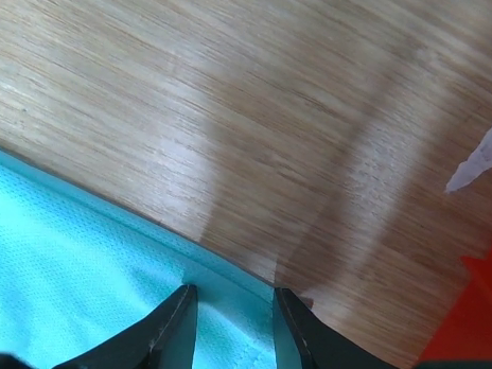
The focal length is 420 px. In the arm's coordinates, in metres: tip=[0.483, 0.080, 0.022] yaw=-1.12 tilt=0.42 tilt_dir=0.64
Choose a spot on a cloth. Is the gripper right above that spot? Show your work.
Cloth: at (20, 265)
Going straight down, the gripper lands at: (233, 287)
Gap right in the picture ≈ -0.083 m
Gap up in the picture ≈ 0.003 m
Picture right, in the arm's axes = (cos(yaw), sin(yaw)) = (cos(-1.12), sin(-1.12)) = (0.436, -0.900)
Picture up, in the arm's axes = (-sin(yaw), cos(yaw)) = (0.900, 0.436)
Move = gap right * picture right + gap up * picture up = -0.083 * (0.436, -0.900) + 0.003 * (0.900, 0.436) = (-0.033, 0.076) m
Target = tip + move = (0.483, 0.080) + (-0.033, 0.076) = (0.450, 0.156) m
Length of the move = sqrt((-0.033)^2 + 0.076^2) = 0.083 m
Lined up (within 0.02 m)? 0.083 >= 0.02, so no
